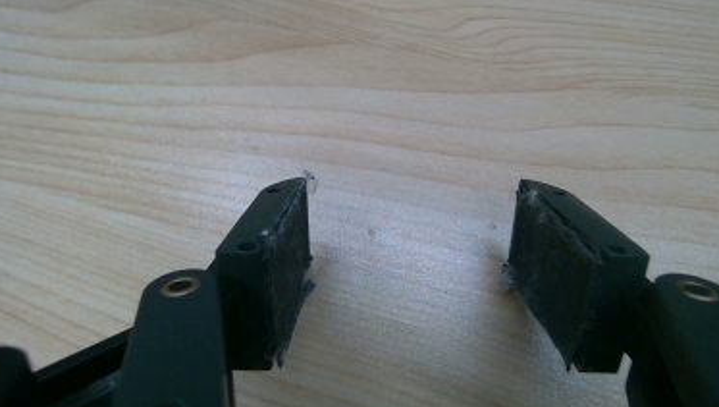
The range from the camera to the surface at column 459, row 284 is 11 centimeters.
The surface at column 66, row 139 has a depth from the camera of 14 centimeters.
The distance from the surface at column 459, row 284 to the surface at column 54, row 10 is 19 centimeters.
The depth of the surface at column 353, row 255 is 11 centimeters.
